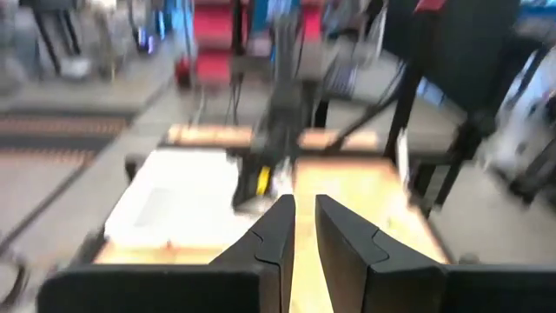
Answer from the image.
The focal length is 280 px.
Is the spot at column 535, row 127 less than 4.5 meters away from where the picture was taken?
Yep
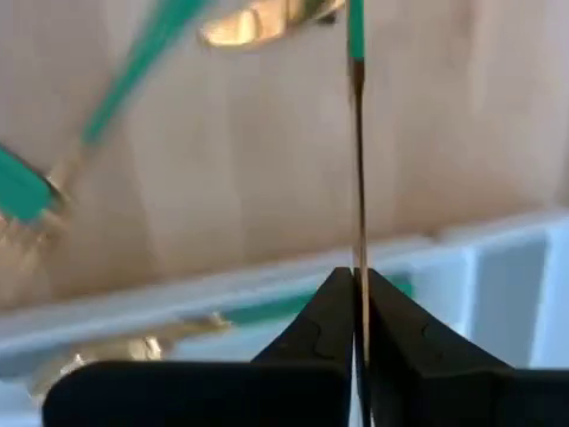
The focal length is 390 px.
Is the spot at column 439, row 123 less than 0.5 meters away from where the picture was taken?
Yep
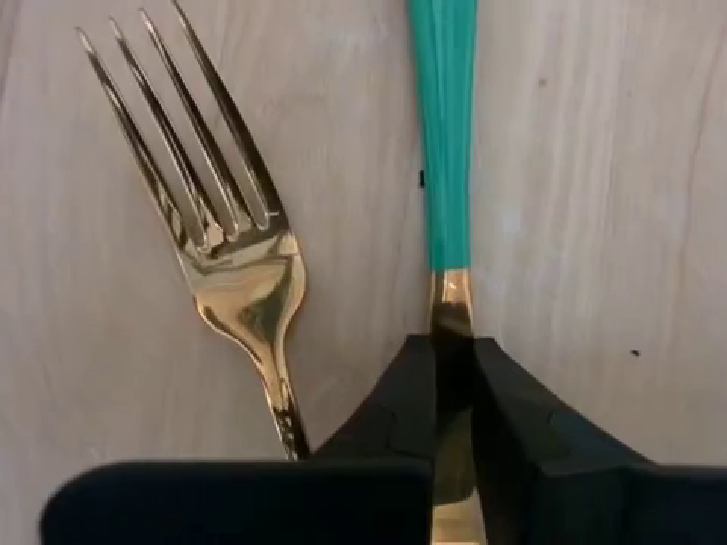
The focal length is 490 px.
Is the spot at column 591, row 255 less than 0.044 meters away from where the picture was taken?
Nope
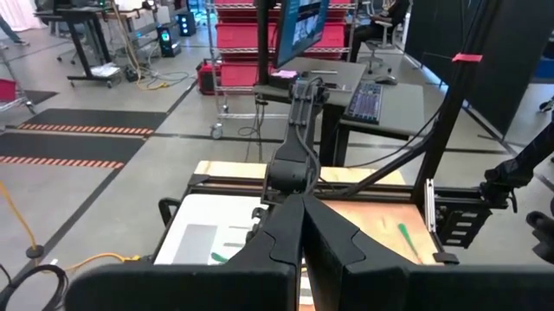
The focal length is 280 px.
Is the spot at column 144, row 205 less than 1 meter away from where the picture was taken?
Nope
